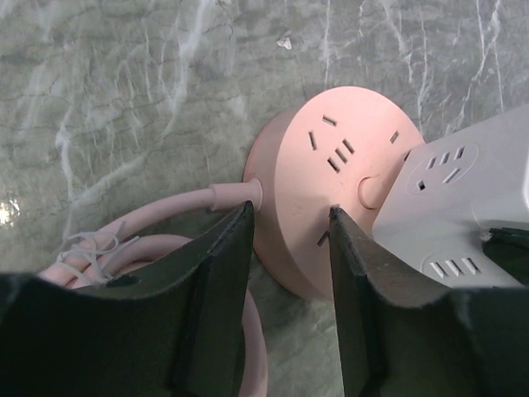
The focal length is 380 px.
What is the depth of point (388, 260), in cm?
9.2
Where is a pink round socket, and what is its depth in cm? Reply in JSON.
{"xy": [333, 151], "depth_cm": 16.1}
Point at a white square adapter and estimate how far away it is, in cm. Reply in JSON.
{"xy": [510, 171], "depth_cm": 11.2}
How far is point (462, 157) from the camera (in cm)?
13.6
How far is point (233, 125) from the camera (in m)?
0.169
